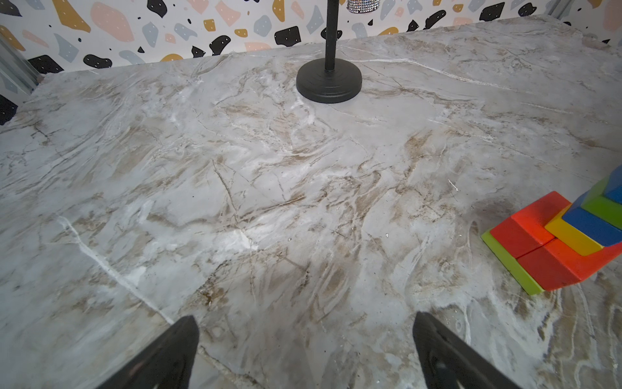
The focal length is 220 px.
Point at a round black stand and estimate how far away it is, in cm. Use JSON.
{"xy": [327, 87], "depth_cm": 35.6}
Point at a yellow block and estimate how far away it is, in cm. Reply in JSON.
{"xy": [567, 230], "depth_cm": 17.0}
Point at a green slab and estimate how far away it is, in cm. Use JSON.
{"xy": [519, 273], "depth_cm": 20.0}
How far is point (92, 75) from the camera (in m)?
0.424
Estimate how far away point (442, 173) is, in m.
0.275
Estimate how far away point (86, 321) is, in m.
0.197
